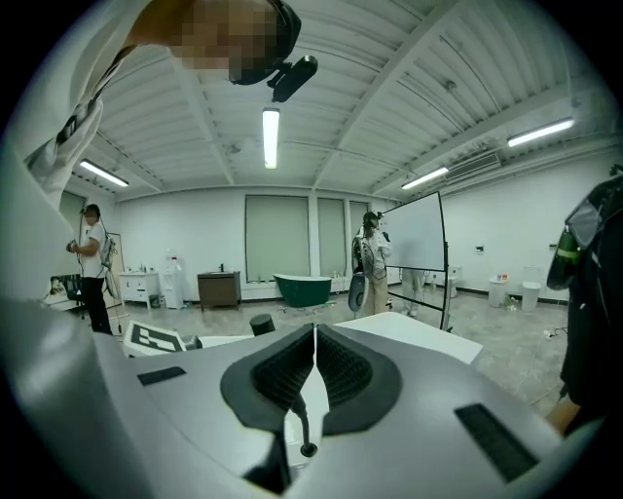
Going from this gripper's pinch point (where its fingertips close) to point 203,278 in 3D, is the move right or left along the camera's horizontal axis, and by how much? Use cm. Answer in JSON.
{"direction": "left", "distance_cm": 325.8}

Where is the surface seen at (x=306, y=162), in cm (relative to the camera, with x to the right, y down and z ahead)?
(-19.2, -244.6, 381.8)

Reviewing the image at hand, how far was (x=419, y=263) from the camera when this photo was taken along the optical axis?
2.447 meters

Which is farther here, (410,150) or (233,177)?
(233,177)

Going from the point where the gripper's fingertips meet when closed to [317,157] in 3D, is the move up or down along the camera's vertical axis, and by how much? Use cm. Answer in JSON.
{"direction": "up", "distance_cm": 252.3}

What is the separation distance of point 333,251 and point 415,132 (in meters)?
4.418

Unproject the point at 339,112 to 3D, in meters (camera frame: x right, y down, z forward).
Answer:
(0.496, -2.569, 2.171)

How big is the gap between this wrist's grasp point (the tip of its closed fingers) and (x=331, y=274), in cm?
548.7

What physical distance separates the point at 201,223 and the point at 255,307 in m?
3.362

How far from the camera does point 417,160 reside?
3.306 m

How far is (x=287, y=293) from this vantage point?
4.263 m

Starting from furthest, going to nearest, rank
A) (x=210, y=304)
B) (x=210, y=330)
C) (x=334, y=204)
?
(x=334, y=204) > (x=210, y=304) > (x=210, y=330)

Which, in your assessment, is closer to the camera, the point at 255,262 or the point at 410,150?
the point at 410,150

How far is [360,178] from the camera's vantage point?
466.6cm

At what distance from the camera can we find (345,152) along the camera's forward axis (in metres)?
3.074

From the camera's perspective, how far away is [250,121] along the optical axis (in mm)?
2252

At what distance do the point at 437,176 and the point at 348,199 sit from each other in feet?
11.118

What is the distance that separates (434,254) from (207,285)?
5.608 meters

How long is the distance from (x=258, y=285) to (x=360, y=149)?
501.0cm

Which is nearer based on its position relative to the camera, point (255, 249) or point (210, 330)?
point (210, 330)

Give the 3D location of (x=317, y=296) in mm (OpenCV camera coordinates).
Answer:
(146, 1434, 4257)

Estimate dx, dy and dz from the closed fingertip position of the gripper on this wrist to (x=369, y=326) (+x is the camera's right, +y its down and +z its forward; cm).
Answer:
(62.1, 78.9, 133.0)

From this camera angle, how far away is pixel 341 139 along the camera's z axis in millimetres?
2711

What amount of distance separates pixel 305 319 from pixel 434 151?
17.999 feet

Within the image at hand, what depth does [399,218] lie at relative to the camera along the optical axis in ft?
9.376

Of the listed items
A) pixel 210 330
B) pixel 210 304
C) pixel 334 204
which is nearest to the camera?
pixel 210 330

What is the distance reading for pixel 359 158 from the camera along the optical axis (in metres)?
3.566
